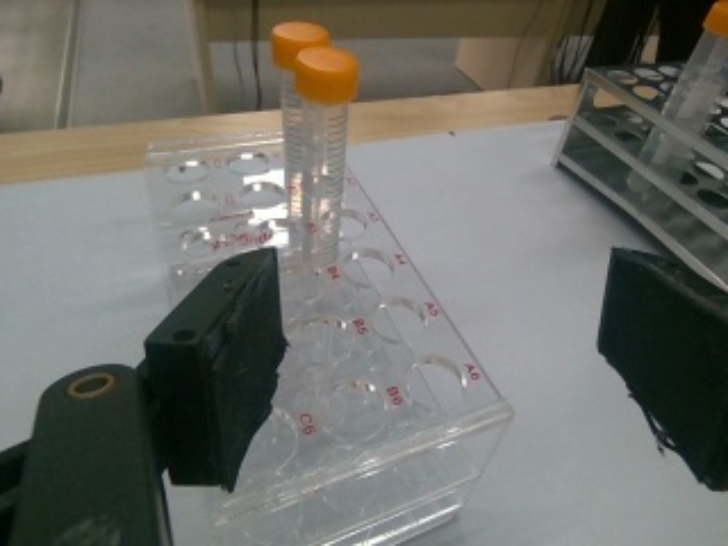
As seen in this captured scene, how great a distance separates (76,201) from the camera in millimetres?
287

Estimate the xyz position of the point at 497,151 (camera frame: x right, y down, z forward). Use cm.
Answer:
(10.1, -9.2, 36.9)

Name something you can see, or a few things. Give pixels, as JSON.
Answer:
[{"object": "see-through rack", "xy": [365, 376]}]

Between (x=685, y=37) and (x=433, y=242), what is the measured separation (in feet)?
4.361

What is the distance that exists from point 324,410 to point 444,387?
0.108 ft

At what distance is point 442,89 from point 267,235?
6.683 ft

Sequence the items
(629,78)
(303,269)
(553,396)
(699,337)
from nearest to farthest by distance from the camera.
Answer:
(699,337), (303,269), (553,396), (629,78)

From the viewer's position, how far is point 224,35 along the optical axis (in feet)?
4.434

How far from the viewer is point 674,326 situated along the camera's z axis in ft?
0.256

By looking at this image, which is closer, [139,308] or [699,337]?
[699,337]

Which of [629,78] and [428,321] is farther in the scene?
[629,78]

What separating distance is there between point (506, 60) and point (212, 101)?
1056 millimetres

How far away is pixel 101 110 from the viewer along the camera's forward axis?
1706 mm

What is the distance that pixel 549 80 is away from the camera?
172.9 centimetres

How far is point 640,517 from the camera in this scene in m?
0.181

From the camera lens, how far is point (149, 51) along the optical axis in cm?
209.3

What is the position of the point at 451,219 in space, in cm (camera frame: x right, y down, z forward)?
(5.4, -3.3, 30.3)

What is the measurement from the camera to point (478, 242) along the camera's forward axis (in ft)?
0.951
